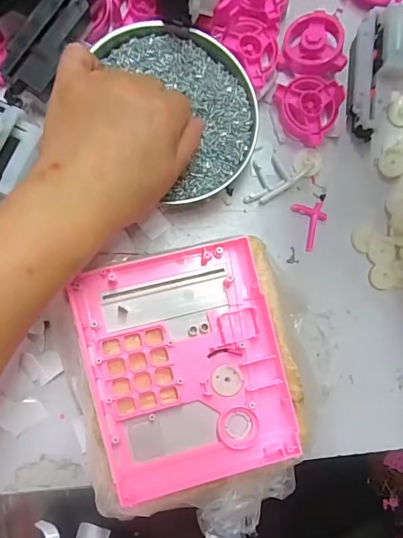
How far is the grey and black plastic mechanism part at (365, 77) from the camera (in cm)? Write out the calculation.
Edge pixels: (370, 12), (360, 142)
Actual span ≈ 10.7 cm
Apparent span = √((370 - 360)² + (142 - 12)²) = 130 px
Focal length ≈ 410 px
Depth = focal length · actual span / apparent span = 410 · 10.7 / 130 = 33.7 cm
